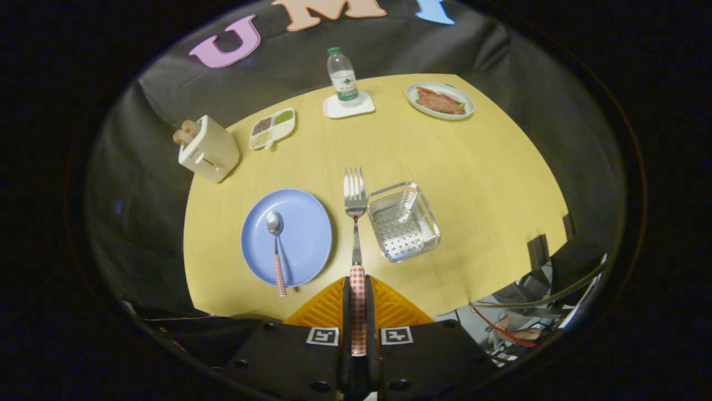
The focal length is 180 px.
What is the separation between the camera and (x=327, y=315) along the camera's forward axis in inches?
3.37

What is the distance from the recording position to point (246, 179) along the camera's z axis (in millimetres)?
417

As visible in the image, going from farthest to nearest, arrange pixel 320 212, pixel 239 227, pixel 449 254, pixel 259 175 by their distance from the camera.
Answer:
pixel 259 175 → pixel 239 227 → pixel 320 212 → pixel 449 254

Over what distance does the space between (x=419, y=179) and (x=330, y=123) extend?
0.290 m

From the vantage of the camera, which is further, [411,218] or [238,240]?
[238,240]

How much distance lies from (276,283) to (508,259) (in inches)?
16.04

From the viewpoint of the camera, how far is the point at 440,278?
0.254 m

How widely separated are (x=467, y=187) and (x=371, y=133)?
0.828 ft

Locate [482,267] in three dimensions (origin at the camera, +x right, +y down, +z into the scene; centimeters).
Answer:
(20.8, 11.5, 24.2)

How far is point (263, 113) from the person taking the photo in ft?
1.778

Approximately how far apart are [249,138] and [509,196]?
2.341ft

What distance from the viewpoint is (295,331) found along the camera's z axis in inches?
2.38

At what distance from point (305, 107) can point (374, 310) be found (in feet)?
2.066

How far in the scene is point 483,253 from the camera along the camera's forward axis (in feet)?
0.825

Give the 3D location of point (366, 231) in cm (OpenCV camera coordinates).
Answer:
(1.2, 4.7, 31.2)

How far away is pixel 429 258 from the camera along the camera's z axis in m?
0.272

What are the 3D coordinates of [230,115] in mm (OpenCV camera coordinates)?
(-564, -460, 537)

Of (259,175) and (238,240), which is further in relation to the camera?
(259,175)

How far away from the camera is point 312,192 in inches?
14.17

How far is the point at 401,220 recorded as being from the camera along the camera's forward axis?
30.2 cm

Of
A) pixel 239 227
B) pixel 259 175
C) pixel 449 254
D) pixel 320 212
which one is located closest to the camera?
pixel 449 254

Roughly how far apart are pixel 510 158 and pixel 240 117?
38.22 inches

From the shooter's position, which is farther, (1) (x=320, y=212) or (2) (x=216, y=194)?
(2) (x=216, y=194)
